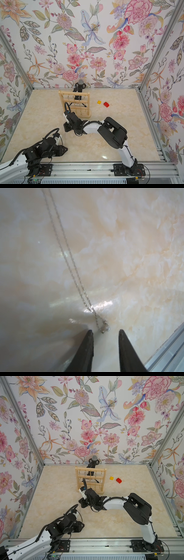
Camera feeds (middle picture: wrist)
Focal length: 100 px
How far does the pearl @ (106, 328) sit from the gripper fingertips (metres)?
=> 0.013 m.
